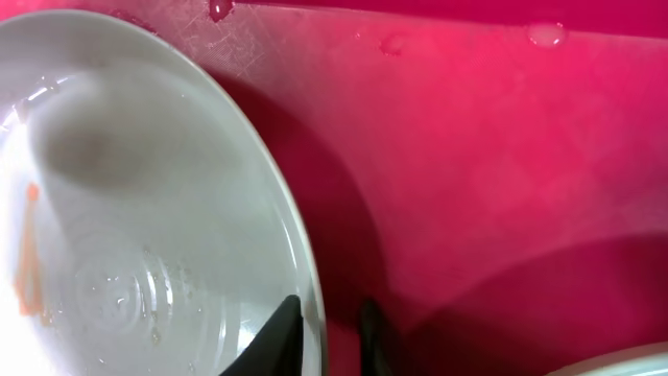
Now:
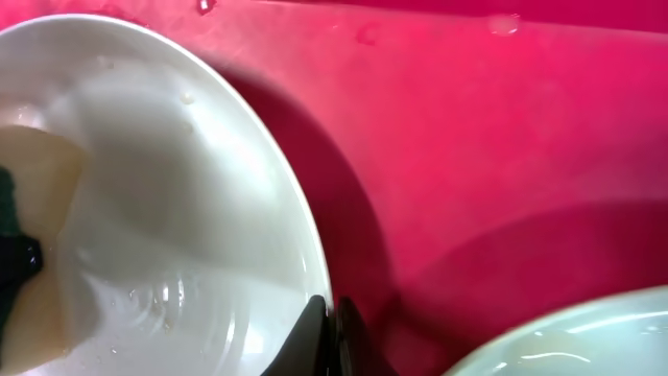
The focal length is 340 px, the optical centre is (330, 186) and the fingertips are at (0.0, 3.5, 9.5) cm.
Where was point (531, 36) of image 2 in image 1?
[580, 46]
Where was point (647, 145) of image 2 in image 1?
out of view
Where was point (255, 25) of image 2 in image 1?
[271, 32]
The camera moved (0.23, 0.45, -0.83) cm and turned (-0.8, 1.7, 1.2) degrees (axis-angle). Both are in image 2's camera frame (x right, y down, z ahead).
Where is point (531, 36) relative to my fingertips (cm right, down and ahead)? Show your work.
Match in image 1: (580, 46)
Lens distortion: small
With the camera's turn undone = (580, 46) rotated by (0.8, -1.7, -1.2) degrees = (563, 38)
Shift in x = 563 − 531 = 32 px
Pixels from centre = 563 − 330 = 233 px
Depth = (focal length × move right − pixels from centre × move ahead) / shift = (340 × 0.23 − 233 × (-0.83)) / 32 = (78.2 − (-193.39)) / 32 = 271.59 / 32 = 8.5 cm
Right of the camera = (x − centre x) × depth / focal length = (531 − 330) × 8.5 / 340 = 5.0 cm
Down from the camera = (y − centre y) × depth / focal length = (36 − 186) × 8.5 / 340 = -3.8 cm
Offset = (right, down, depth) − fingertips = (5.0, -3.8, 8.5) − (0.0, 3.5, 9.5) = (5.0, -7.3, -1.0) cm
Between the fingers? no
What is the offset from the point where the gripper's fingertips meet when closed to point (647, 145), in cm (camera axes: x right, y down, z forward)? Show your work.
Match in image 1: out of view, so can't triangulate
Depth by eye ≈ 8.4 cm
Right of the camera = (x − centre x) × depth / focal length = (647 − 330) × 8.4 / 340 = 7.8 cm
Down from the camera = (y − centre y) × depth / focal length = (145 − 186) × 8.4 / 340 = -1.0 cm
Offset = (right, down, depth) − fingertips = (7.8, -1.0, 8.4) − (0.0, 3.5, 9.5) = (7.8, -4.5, -1.1) cm
Between the fingers? no
